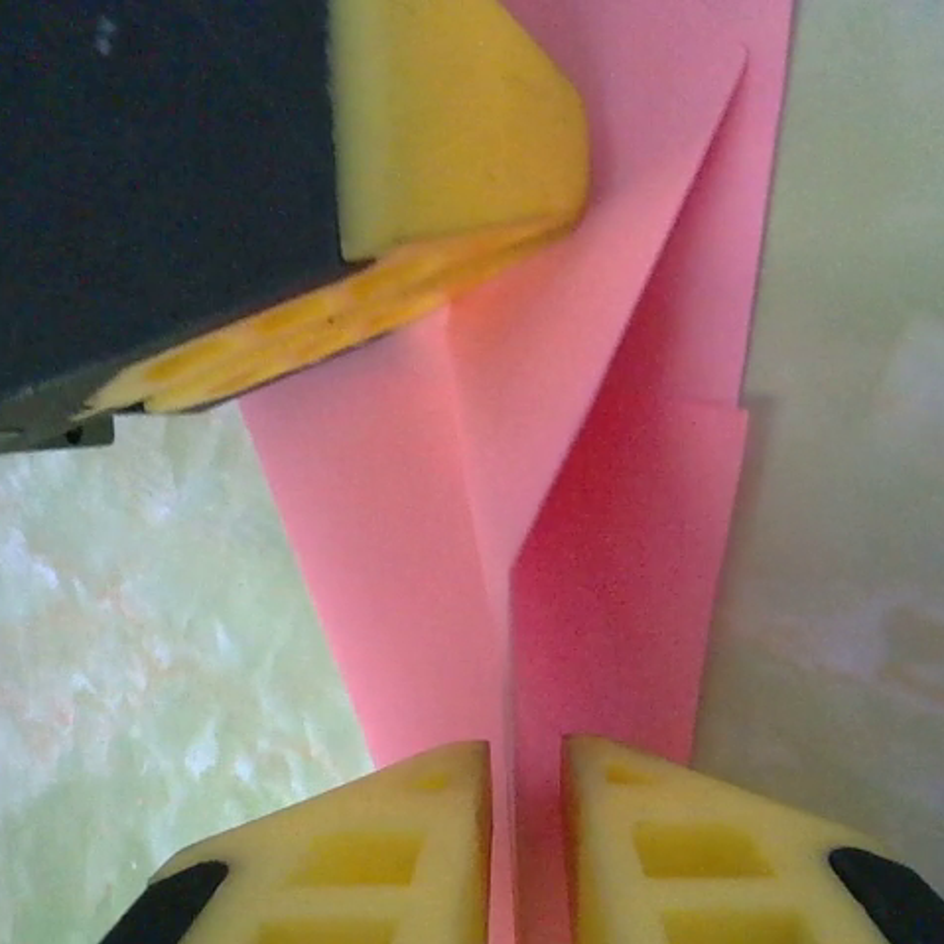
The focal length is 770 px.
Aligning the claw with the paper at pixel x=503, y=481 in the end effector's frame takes 0.003 meters to the left and 0.027 meters up.
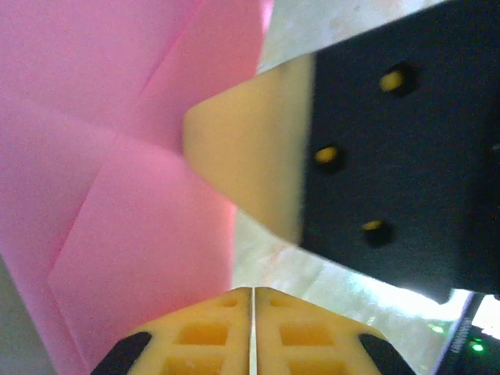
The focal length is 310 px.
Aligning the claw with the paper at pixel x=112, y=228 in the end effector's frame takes 0.035 meters to the left and 0.027 meters up.
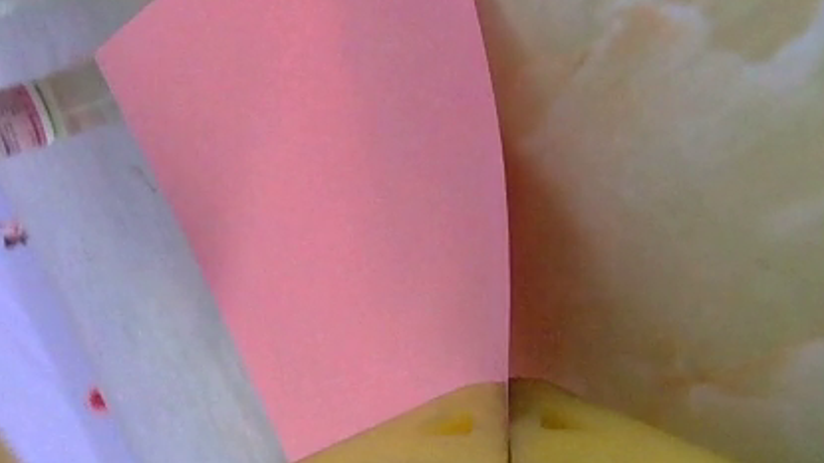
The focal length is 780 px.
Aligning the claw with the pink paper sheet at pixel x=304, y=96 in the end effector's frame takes 0.031 meters to the left and 0.025 meters up.
